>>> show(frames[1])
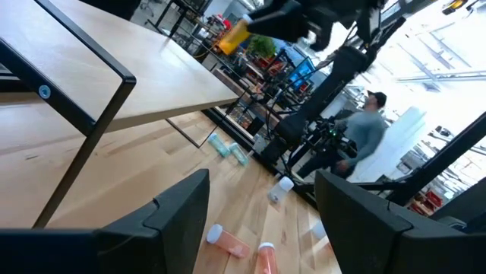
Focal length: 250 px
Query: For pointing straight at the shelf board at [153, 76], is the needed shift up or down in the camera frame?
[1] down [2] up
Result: [2]
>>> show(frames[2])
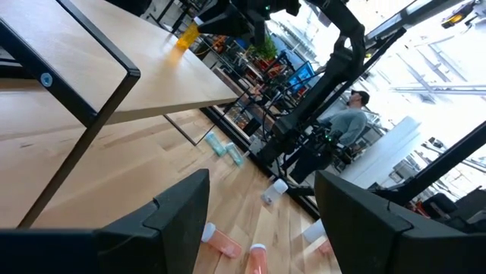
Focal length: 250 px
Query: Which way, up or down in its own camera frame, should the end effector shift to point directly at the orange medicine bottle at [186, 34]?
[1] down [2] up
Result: [2]
